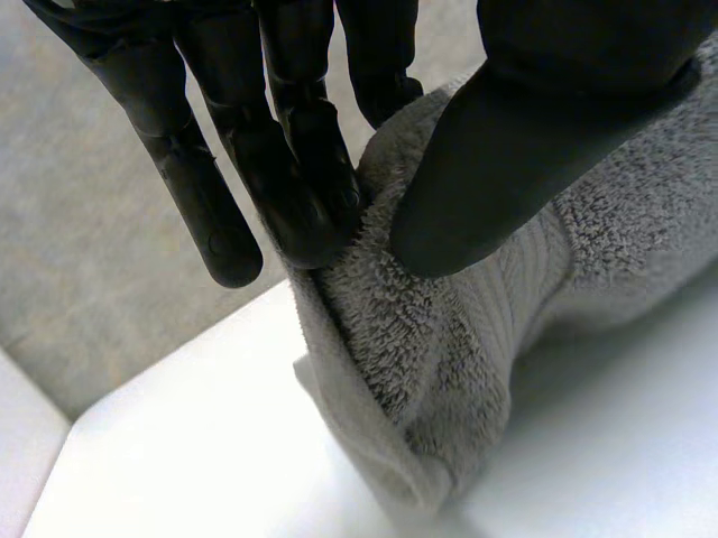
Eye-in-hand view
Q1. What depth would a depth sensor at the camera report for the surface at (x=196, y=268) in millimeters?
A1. 691 millimetres.

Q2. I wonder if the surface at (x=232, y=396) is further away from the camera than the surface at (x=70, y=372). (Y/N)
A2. N.

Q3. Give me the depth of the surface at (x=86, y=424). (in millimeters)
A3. 609 millimetres.

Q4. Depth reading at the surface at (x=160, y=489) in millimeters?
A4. 401 millimetres.

